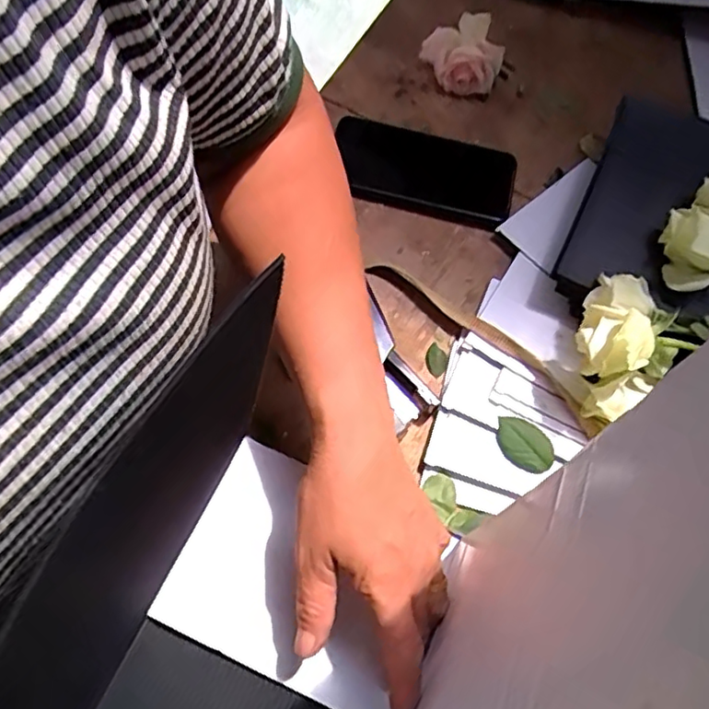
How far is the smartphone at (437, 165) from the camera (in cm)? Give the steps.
Edges: (339, 150), (513, 192)
Real span across the view ≈ 15.1 cm
Apparent span = sqrt((513 - 339)^2 + (192 - 150)^2) = 179 px
Focal length ≈ 630 px
Distance = focal length * real span / apparent span = 630 * 15.1 / 179 = 53.1 cm
